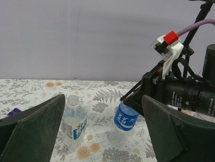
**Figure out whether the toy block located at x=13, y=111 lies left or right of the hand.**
Going by the photo, left.

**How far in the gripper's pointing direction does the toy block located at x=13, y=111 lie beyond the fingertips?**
About 0.104 meters, forward only.

